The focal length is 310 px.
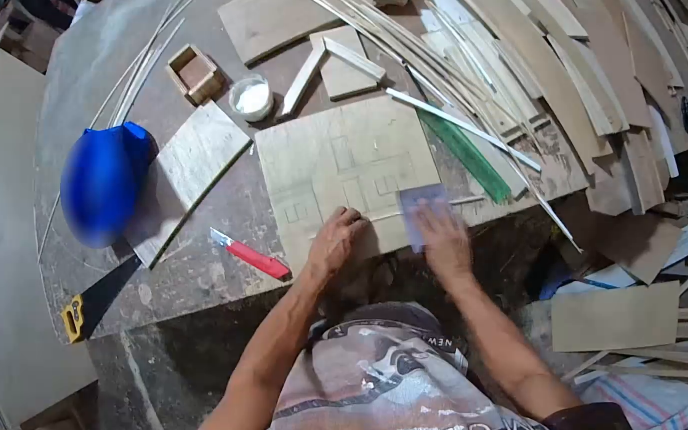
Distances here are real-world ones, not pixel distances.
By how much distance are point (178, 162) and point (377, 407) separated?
23.93 inches

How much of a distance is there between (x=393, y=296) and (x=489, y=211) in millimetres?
735

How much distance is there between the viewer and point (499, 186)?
1.952 feet

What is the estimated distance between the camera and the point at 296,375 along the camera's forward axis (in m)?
0.31

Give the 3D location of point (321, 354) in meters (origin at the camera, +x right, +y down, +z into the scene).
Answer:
(-0.033, 0.181, 0.375)

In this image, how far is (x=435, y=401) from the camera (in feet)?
0.73

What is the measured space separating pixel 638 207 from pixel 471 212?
1.923 ft

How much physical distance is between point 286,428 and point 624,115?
0.98 meters

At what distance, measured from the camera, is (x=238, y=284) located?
592 millimetres

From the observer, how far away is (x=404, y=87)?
2.026 ft

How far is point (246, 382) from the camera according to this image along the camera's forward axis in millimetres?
300

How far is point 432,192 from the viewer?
1.956 ft

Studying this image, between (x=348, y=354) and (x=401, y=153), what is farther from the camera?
(x=401, y=153)

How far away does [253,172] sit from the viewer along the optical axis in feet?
1.99

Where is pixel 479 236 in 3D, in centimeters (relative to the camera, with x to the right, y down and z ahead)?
(65.7, 9.9, 139.4)

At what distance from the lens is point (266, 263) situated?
0.57 m

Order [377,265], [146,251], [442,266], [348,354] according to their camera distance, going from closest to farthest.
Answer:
1. [348,354]
2. [442,266]
3. [146,251]
4. [377,265]

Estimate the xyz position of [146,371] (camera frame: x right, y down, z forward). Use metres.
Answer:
(-1.243, 0.907, 1.409)

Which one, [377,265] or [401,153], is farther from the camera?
[377,265]

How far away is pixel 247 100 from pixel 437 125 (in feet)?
1.51

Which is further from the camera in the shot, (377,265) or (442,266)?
(377,265)

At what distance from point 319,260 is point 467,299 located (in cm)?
25.7

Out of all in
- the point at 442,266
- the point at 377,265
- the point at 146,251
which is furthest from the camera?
the point at 377,265
